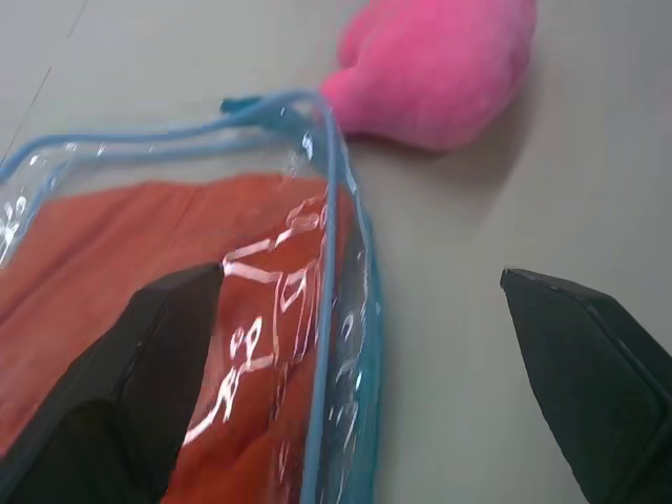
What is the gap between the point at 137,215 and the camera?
0.612 feet

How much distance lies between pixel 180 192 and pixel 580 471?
0.576 feet

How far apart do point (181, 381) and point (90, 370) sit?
0.017 meters

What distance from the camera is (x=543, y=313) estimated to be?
8.2 cm

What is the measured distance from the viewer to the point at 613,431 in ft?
0.208

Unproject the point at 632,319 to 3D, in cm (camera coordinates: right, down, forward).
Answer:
(5.0, 1.1, 6.8)

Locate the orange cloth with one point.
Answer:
[135, 252]

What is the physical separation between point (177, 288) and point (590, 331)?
72mm

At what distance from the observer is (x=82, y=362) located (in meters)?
0.061

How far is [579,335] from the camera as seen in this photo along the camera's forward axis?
0.071 metres

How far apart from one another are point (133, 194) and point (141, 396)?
0.151m

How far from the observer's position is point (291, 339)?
133mm

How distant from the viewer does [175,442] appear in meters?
0.072

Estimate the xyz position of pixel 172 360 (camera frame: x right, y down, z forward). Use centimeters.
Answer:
(-2.8, 1.8, 7.0)

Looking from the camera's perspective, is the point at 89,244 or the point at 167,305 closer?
the point at 167,305

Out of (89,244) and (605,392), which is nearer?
(605,392)

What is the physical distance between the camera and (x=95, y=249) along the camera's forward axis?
7.18 inches
